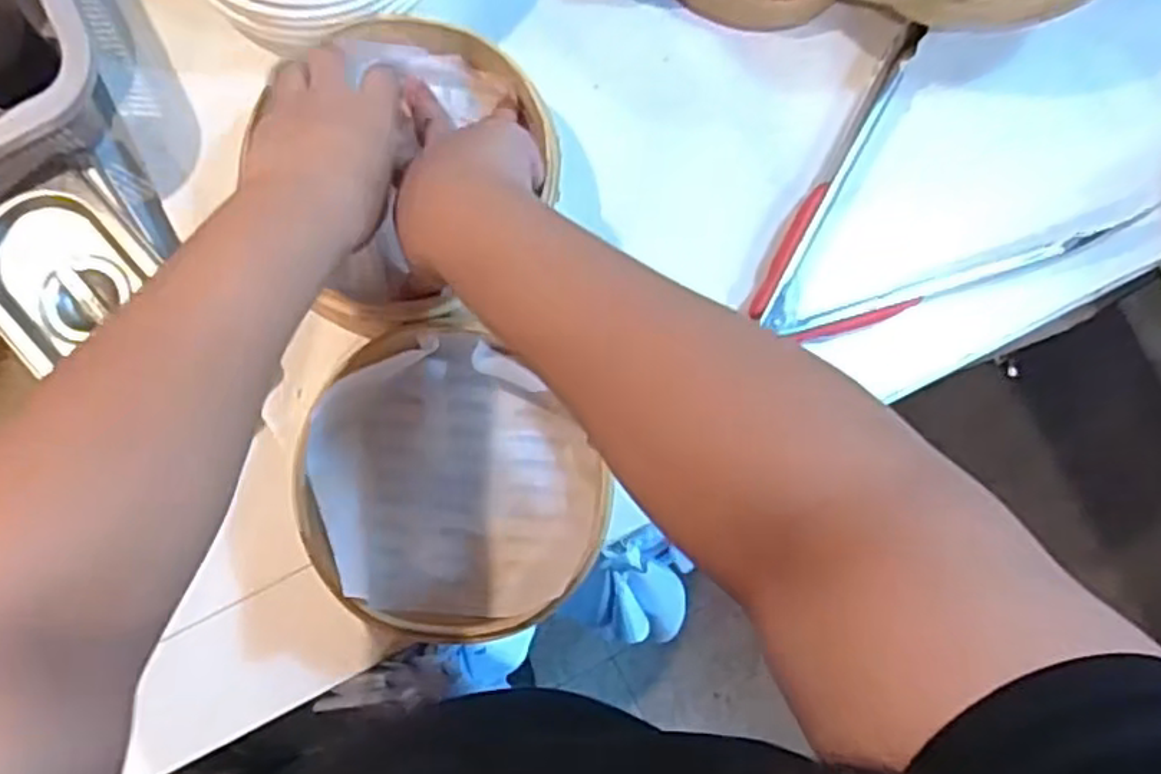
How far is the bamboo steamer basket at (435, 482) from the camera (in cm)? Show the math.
Edge pixels: (294, 482), (615, 484)
True size: about 20.1 cm
Apparent size = sqrt((615 - 294)^2 + (484 - 482)^2) = 321 px
Focal length: about 860 px
Distance = focal length * true size / apparent size = 860 * 20.1 / 321 = 53.9 cm
